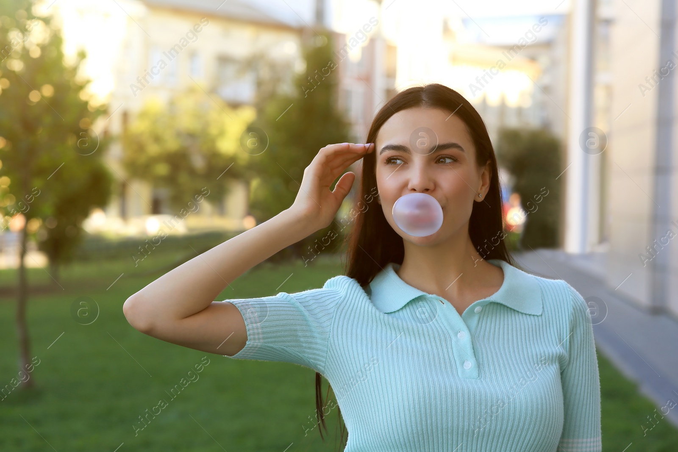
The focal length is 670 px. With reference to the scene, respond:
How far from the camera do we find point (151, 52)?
2636 centimetres

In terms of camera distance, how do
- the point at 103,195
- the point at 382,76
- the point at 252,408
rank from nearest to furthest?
the point at 252,408
the point at 103,195
the point at 382,76

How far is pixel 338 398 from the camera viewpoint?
1673 millimetres

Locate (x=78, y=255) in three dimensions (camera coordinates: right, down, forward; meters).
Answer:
(-5.60, 0.64, 14.33)

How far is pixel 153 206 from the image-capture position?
2791cm

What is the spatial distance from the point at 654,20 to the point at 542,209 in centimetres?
497

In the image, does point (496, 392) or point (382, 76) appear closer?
point (496, 392)

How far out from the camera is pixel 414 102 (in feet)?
5.68

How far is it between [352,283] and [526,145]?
1370cm

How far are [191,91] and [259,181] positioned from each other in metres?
8.13

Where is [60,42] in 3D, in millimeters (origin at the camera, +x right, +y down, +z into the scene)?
(-2913, -1917, 6988)

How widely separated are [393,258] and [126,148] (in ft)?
80.6

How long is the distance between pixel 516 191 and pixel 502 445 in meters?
12.4

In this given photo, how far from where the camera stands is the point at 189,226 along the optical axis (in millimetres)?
27047

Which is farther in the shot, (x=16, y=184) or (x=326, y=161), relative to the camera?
(x=16, y=184)

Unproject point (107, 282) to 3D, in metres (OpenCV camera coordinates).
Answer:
(-5.14, 1.26, 14.84)

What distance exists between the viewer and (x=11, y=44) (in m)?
6.20

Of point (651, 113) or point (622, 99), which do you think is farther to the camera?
point (622, 99)

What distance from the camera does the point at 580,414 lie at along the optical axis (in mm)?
1701

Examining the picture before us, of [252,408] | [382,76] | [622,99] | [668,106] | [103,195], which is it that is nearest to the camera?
[252,408]

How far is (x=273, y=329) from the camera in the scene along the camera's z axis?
158 centimetres

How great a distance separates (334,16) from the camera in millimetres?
24281

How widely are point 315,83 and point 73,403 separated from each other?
11.0 metres
